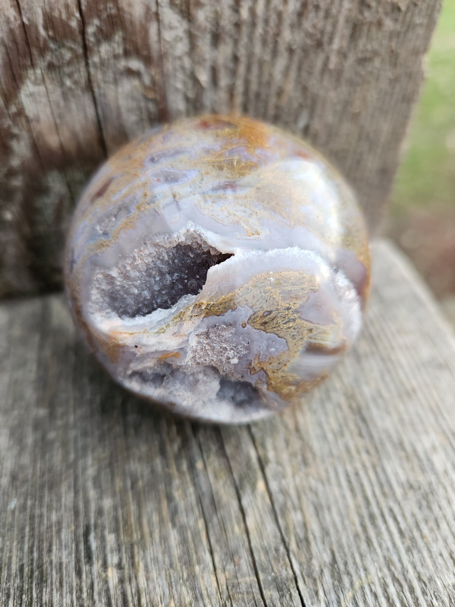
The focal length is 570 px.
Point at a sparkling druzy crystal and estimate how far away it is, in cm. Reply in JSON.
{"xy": [218, 266], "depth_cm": 11.1}
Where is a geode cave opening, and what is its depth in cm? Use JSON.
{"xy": [158, 277], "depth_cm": 11.5}
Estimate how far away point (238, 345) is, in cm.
11.4
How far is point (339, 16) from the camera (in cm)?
13.4
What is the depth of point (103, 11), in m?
0.125
